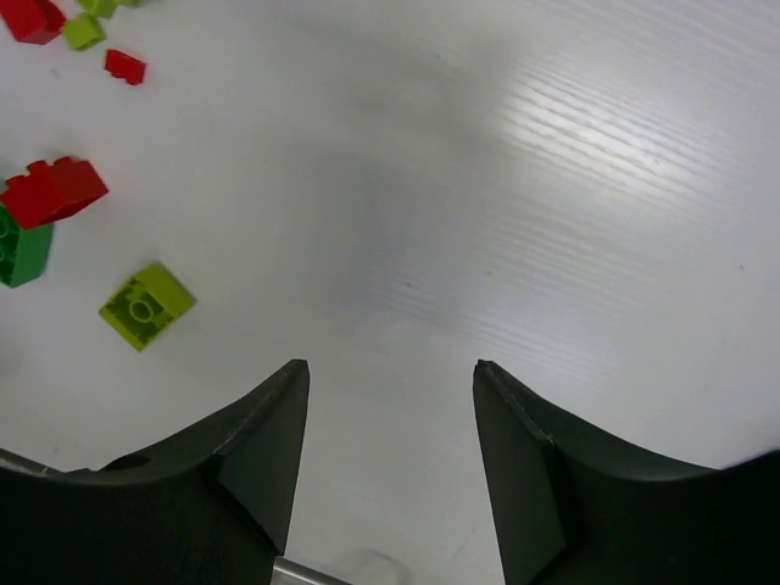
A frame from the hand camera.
If the gripper travels 6 cm the way it's pointing, do its fingertips stop short of the point level with the lime brick at (148, 305)?
1) Yes 2) No
Answer: 1) Yes
What sideways direction in this view does the stepped red brick at (55, 191) need to be moved for it to be in line with the gripper?
1) right 2) left
Answer: 1) right
which way do i move the gripper sideways to line up with the lime brick at (148, 305)?
1) right 2) left
Answer: 2) left
Tell me whether the stepped red brick at (55, 191) needs to go down or up in the image to reach the lime brick at (148, 305).
1) down 2) up
Answer: 1) down
